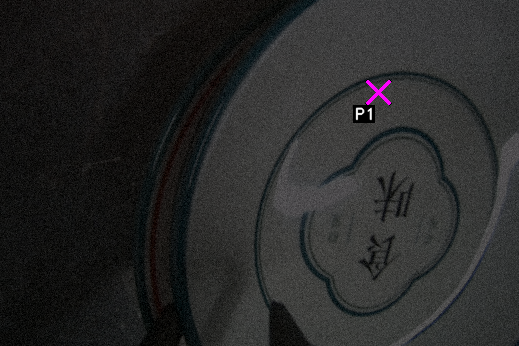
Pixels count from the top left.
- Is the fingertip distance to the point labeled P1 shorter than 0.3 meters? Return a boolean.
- true
